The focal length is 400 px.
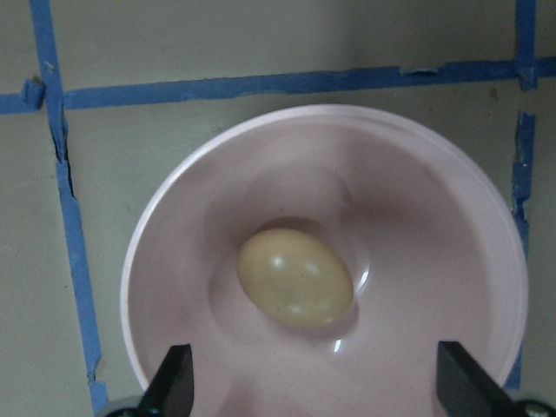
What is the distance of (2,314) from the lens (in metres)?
0.224

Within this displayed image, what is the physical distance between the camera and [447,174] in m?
0.151

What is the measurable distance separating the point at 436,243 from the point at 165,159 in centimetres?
13.9

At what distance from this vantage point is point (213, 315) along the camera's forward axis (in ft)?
0.655

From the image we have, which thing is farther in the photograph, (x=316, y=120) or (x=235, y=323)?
(x=235, y=323)

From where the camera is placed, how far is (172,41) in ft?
0.646

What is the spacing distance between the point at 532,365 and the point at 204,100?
0.231 meters

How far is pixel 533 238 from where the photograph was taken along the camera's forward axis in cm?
21.3

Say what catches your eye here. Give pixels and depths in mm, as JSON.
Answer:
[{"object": "pink bowl", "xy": [434, 218], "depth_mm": 177}, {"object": "tan egg", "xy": [295, 276], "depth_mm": 180}]

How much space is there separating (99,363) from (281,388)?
0.358 feet

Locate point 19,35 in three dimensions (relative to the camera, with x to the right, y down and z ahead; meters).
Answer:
(-0.128, -0.086, 0.197)

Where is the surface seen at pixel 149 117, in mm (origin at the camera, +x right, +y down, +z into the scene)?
(-66, -47, 204)

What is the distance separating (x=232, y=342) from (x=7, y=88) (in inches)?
6.72

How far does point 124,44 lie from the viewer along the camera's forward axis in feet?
0.647

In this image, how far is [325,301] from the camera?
18.1 cm

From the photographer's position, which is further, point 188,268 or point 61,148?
point 61,148

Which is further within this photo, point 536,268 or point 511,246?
point 536,268

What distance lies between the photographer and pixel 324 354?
20.9 centimetres
